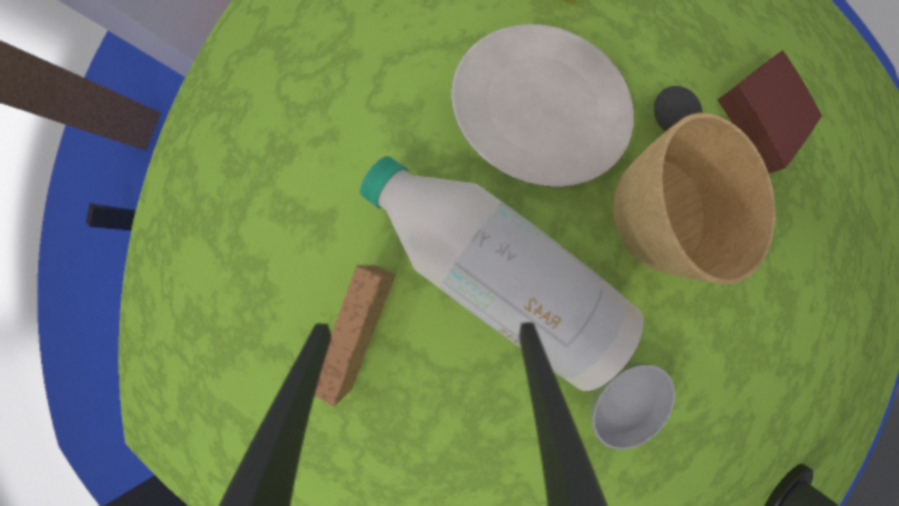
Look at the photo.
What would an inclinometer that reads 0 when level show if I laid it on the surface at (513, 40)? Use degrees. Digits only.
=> 26
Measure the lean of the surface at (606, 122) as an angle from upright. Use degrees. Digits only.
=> 68
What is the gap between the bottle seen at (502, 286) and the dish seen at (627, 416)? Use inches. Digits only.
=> 1
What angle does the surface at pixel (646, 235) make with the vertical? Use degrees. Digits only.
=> 4
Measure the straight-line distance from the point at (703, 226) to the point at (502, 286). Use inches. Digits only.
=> 7
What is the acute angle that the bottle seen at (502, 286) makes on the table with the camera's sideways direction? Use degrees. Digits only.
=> 37
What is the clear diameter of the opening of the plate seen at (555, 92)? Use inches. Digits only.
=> 5
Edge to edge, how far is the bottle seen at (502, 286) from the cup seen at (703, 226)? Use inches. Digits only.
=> 1
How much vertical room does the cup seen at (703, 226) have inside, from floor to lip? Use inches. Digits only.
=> 3
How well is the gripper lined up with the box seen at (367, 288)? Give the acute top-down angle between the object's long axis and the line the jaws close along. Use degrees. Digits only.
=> 66
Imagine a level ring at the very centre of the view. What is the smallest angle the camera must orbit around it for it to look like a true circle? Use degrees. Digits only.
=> 5
